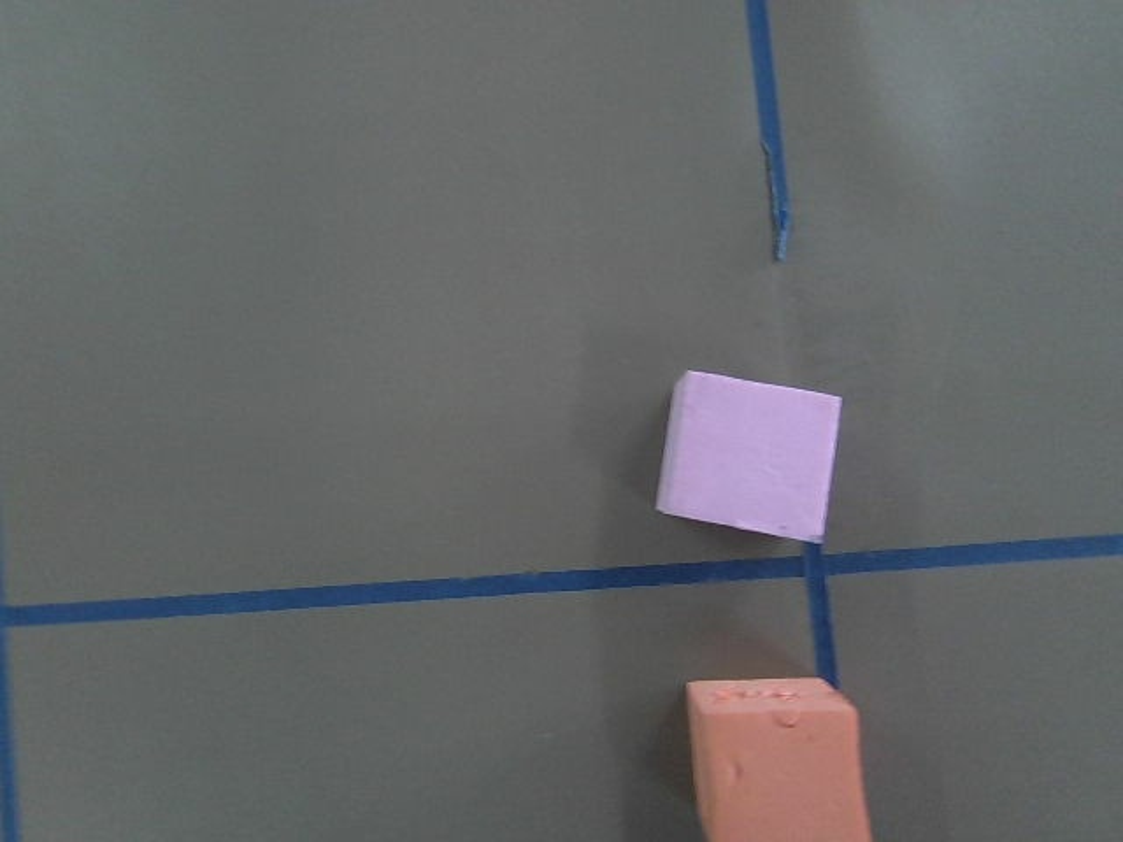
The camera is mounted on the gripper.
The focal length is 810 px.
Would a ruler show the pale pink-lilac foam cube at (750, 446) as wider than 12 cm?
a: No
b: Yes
a
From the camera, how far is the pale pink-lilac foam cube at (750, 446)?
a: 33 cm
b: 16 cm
a
